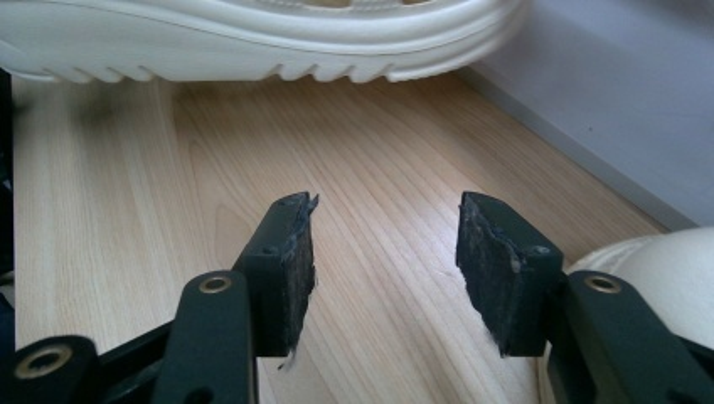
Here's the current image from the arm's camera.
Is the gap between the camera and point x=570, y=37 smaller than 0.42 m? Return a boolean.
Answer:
true
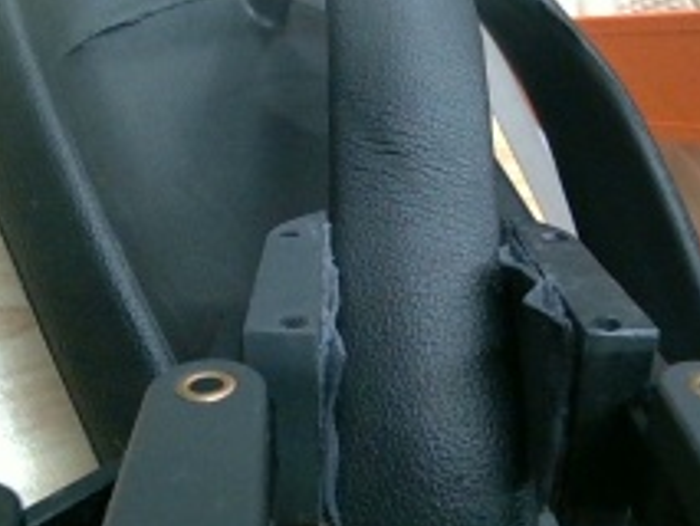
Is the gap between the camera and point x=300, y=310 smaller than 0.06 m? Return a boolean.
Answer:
false
